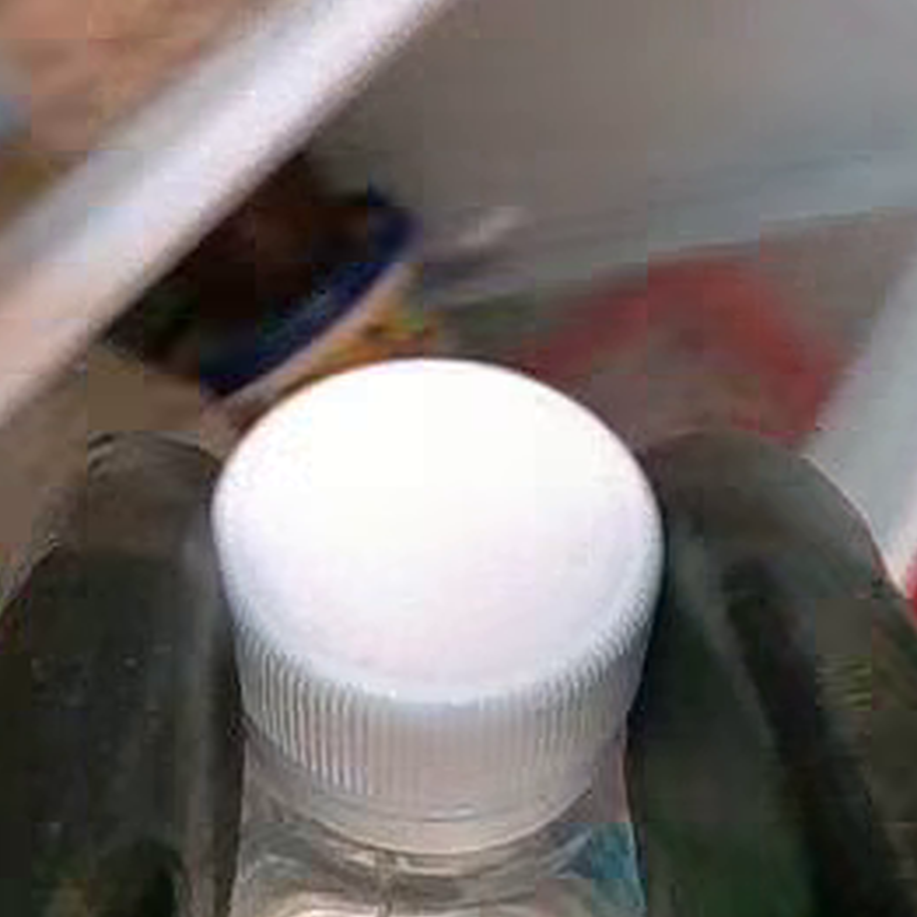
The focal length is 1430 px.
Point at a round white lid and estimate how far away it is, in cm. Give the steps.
Position in the image: (439, 537)
Edges: (406, 360), (493, 843)
Size in the image = sqrt((493 - 406)^2 + (843 - 360)^2) = 491 px
Physical size ≈ 3.1 cm
Distance from the camera = focal length * physical size / size in the image = 1430 * 3.1 / 491 = 9.0 cm
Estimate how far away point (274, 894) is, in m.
0.10
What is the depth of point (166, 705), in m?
0.07
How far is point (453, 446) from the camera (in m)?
0.09
